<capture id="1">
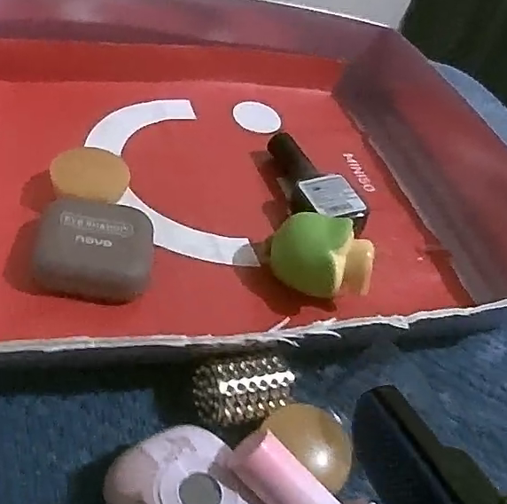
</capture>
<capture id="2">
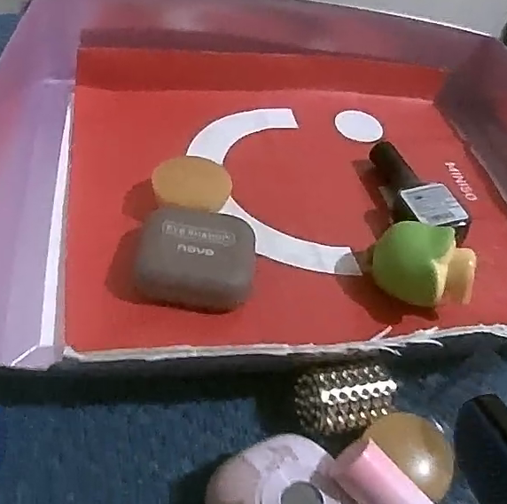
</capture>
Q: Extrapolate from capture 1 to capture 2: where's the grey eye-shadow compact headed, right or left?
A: right
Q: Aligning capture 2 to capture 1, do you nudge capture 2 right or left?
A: left
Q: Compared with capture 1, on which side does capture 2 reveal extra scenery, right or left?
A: left
